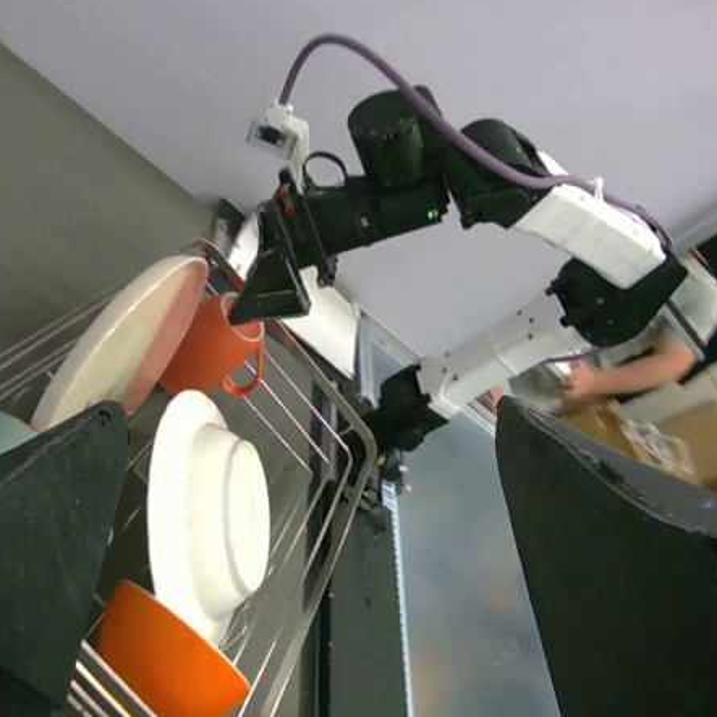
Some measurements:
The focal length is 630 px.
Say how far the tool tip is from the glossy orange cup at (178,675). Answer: 319mm.
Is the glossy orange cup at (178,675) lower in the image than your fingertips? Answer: Yes.
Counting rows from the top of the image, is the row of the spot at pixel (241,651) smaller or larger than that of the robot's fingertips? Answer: Larger.
